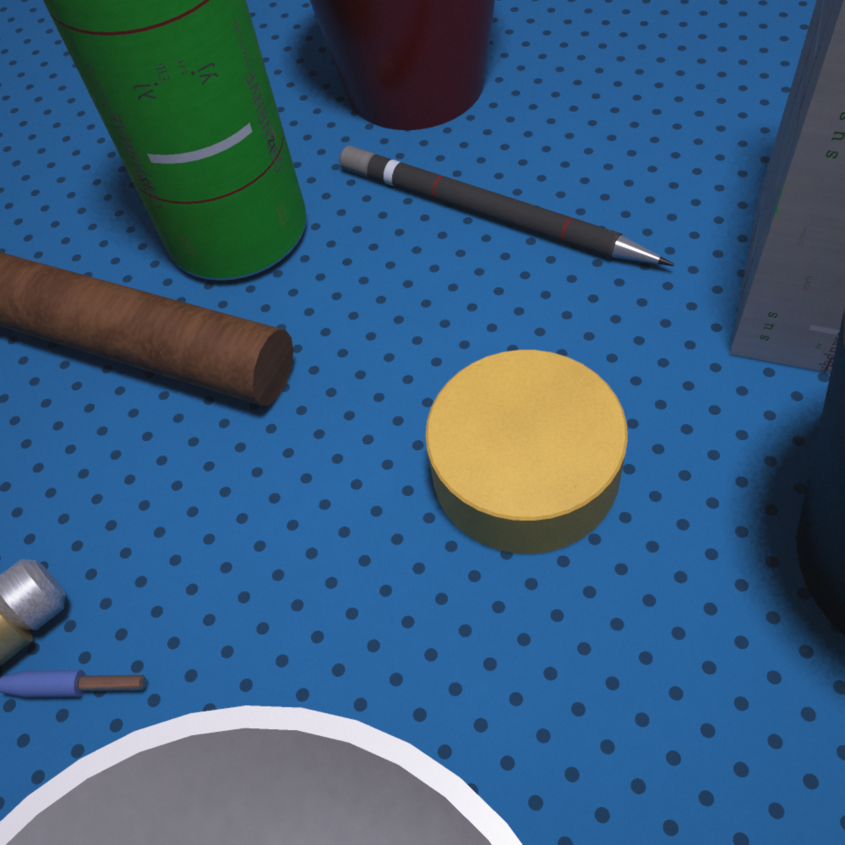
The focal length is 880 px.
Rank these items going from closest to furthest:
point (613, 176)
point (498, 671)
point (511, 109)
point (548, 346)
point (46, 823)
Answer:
1. point (46, 823)
2. point (498, 671)
3. point (548, 346)
4. point (613, 176)
5. point (511, 109)

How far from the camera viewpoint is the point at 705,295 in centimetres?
29.2

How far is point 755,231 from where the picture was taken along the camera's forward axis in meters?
0.284

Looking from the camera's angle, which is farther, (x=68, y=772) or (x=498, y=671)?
(x=498, y=671)

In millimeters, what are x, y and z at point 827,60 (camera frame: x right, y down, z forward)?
(87, -77, 189)

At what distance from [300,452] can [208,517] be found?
1.34 inches

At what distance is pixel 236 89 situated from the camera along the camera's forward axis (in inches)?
10.15

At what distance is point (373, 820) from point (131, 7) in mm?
200

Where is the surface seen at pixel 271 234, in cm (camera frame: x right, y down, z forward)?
(-5.2, -6.5, 30.3)

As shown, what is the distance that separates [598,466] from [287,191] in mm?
145

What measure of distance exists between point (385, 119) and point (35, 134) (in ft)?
0.497

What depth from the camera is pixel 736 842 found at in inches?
8.10

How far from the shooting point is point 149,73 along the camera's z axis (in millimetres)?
241

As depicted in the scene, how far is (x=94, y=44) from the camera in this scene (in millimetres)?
235

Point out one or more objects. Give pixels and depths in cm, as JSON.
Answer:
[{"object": "cylinder", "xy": [526, 450], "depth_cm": 24.1}, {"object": "plug", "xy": [66, 683], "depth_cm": 23.5}]

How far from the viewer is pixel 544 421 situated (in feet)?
0.805

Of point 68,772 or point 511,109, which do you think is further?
point 511,109

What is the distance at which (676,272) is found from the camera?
0.978ft
